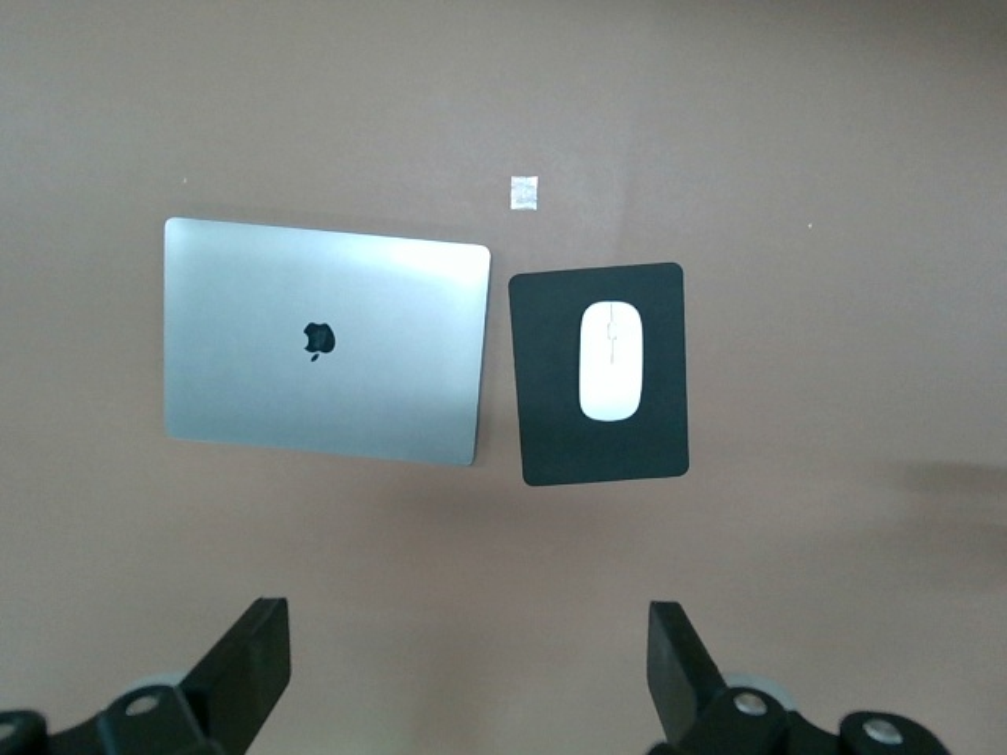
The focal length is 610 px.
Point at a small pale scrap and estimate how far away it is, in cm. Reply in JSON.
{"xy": [523, 184], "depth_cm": 55.8}
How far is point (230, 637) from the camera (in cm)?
13.0
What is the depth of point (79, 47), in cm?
54.6
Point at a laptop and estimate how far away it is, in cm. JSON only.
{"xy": [331, 342], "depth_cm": 57.4}
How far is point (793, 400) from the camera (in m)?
0.59
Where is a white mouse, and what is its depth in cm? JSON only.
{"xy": [609, 323], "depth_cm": 57.4}
